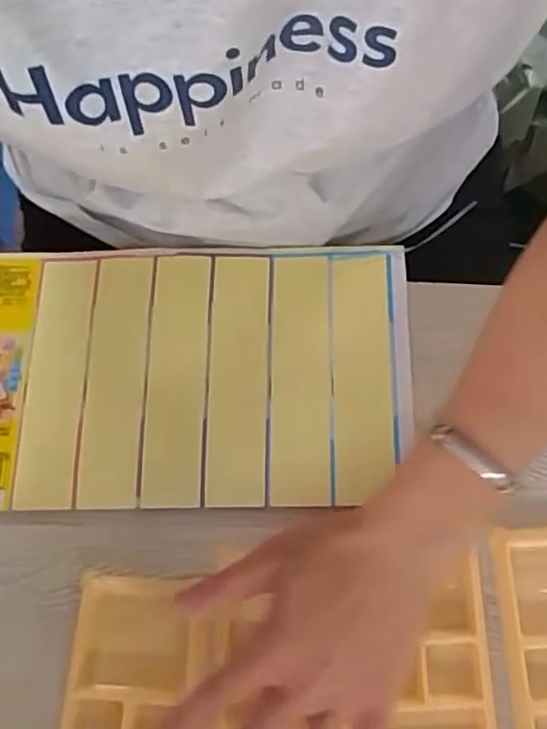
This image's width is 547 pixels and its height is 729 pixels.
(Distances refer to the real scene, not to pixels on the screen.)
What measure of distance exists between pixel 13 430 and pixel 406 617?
10.66 inches

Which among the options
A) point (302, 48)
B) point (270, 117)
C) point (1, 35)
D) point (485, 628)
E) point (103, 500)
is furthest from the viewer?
point (103, 500)

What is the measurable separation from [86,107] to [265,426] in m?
0.218

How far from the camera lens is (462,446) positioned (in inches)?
11.61

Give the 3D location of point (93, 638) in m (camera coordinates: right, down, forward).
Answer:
(-0.104, 0.161, 0.380)

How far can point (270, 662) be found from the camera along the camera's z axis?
296 millimetres

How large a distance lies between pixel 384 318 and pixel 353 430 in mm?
79

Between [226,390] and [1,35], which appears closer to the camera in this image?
[1,35]

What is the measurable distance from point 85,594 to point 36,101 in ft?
0.922

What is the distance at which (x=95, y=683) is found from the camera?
37.1 centimetres

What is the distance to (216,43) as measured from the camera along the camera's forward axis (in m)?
0.218

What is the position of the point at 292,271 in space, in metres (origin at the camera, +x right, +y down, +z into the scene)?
(0.014, -0.064, 0.430)

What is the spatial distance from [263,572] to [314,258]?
21.5cm

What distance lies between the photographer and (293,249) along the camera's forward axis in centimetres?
43.5

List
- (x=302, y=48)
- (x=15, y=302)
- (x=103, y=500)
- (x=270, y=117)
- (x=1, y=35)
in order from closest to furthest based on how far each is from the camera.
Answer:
(x=1, y=35) → (x=302, y=48) → (x=270, y=117) → (x=103, y=500) → (x=15, y=302)

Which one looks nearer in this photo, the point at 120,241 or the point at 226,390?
the point at 226,390

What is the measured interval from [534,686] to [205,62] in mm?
353

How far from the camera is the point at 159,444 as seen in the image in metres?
0.402

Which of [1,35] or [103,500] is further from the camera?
[103,500]

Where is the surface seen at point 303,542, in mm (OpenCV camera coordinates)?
(16, 89, 314)

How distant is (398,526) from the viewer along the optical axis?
294 millimetres

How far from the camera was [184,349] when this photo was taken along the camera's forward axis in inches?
16.48

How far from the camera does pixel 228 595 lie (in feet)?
1.035
